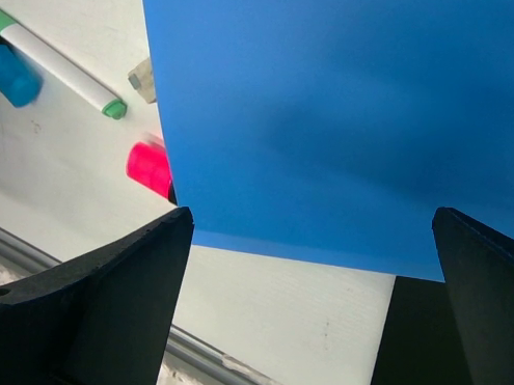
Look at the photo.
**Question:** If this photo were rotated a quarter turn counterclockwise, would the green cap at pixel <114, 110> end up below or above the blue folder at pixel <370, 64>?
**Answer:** Below

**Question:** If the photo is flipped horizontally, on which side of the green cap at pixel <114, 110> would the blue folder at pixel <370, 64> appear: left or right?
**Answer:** Left

